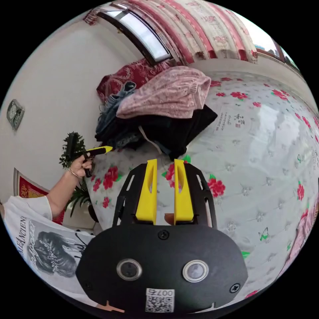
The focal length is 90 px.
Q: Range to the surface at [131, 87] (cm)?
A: About 40.6 cm.
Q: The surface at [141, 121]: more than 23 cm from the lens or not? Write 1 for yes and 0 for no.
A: 1
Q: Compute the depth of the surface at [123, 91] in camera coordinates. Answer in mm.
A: About 382 mm.
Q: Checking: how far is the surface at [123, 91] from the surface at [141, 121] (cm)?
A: About 23.3 cm.
